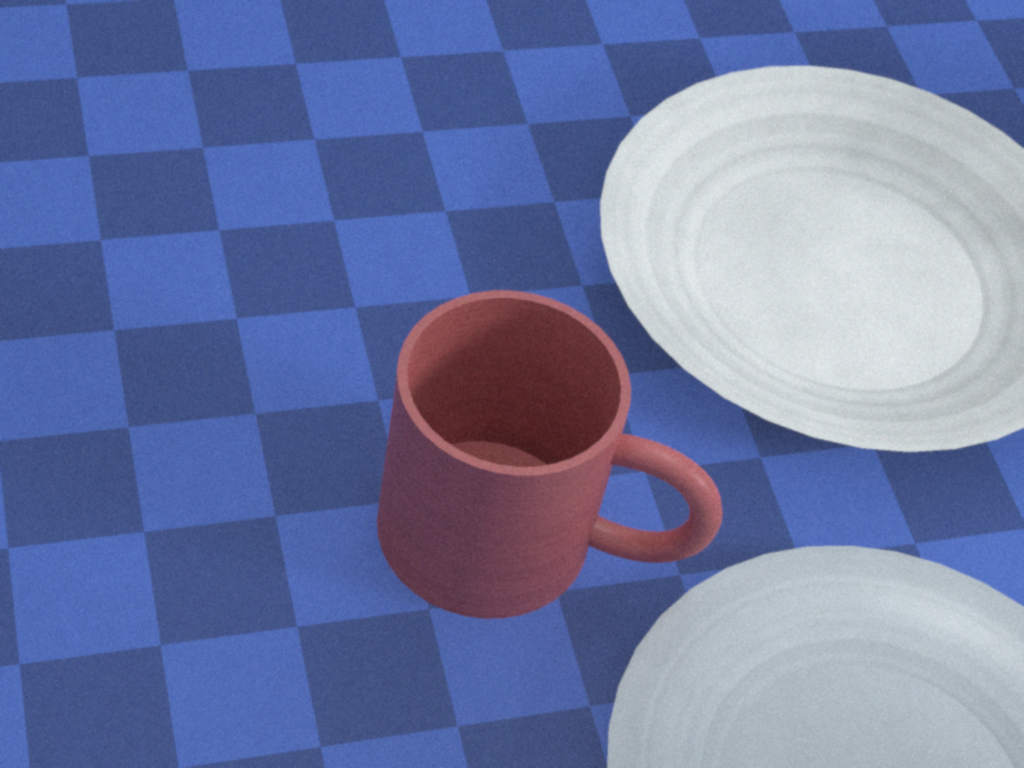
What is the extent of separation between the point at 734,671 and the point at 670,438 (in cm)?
9.7

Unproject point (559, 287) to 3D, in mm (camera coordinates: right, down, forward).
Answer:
(17, -35, 705)

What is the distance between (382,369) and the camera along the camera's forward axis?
67.1 centimetres

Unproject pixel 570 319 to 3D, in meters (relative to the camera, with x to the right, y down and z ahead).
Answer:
(0.018, -0.020, 0.595)

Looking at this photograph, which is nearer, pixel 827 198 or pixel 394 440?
pixel 394 440

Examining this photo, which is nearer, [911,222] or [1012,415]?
[1012,415]

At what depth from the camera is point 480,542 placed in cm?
58.1

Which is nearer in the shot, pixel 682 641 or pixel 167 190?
pixel 682 641

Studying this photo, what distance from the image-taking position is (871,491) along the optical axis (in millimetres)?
666

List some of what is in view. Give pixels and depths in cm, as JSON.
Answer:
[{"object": "mug", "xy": [517, 413], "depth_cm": 63.8}]

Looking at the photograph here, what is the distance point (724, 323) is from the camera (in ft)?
2.293

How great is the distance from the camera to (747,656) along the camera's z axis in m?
0.607

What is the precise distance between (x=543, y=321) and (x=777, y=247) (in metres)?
0.157

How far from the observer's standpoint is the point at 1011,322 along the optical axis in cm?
71.3

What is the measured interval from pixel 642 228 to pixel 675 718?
0.198 meters

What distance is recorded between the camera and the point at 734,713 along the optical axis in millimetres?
599

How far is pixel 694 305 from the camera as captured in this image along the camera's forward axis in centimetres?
69.8

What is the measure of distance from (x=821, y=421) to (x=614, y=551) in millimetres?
94
